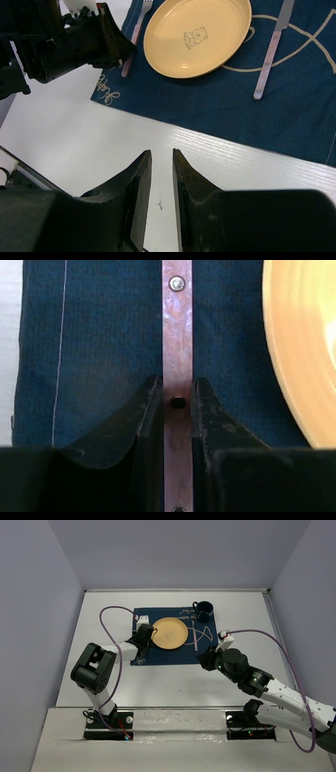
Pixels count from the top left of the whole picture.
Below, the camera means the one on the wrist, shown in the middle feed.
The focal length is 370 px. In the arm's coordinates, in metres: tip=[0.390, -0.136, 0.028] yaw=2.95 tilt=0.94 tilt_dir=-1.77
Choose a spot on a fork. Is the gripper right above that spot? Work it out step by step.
Fork: pixel (176, 300)
Where the gripper would land: (179, 383)
Offset right in the image ≈ -0.001 m
Offset up in the image ≈ 0.033 m
Image right, in the arm's axes = (cos(yaw), sin(yaw)) = (cos(2.95), sin(2.95)) = (-0.982, 0.190)
Image up, in the arm's axes = (-sin(yaw), cos(yaw)) = (-0.190, -0.982)
Move = offset right × image right + offset up × image up = -0.001 × (-0.982, 0.190) + 0.033 × (-0.190, -0.982) = (-0.005, -0.033) m
Goal = tip + move = (0.390, -0.136) + (-0.005, -0.033) = (0.385, -0.169) m
Distance to move = √((-0.005)² + (-0.033)²) = 0.033 m
Lined up (within 0.02 m)? 0.033 ≥ 0.02, so no
